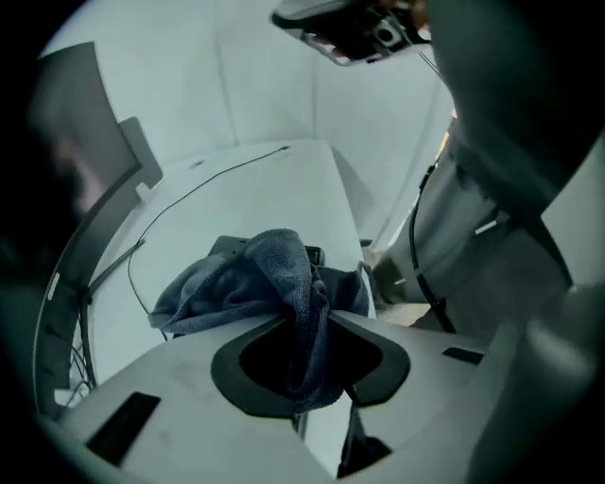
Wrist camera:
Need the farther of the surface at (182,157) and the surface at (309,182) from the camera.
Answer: the surface at (182,157)
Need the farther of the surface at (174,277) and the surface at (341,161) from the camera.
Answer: the surface at (341,161)
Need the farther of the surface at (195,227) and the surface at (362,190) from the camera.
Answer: the surface at (362,190)
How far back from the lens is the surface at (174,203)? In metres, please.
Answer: approximately 0.268 m
